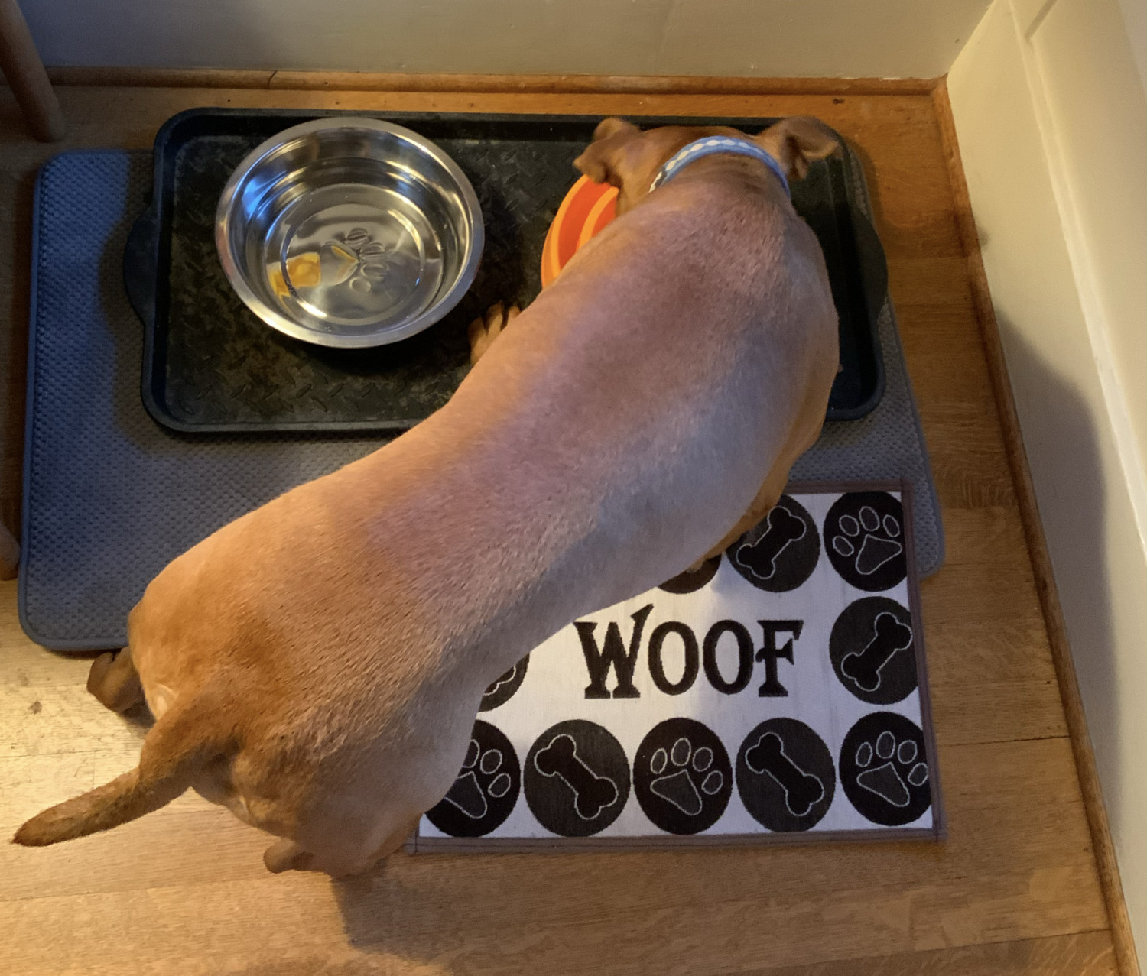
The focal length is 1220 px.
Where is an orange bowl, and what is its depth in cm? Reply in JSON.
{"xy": [576, 224], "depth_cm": 124.5}
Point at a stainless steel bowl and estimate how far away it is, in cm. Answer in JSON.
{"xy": [349, 231], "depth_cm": 129.4}
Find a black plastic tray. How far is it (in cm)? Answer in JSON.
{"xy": [422, 366], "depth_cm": 128.1}
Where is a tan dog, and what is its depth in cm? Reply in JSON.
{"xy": [485, 514], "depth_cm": 85.2}
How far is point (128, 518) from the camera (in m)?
1.219
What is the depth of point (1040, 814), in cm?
124.2
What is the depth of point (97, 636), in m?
1.179
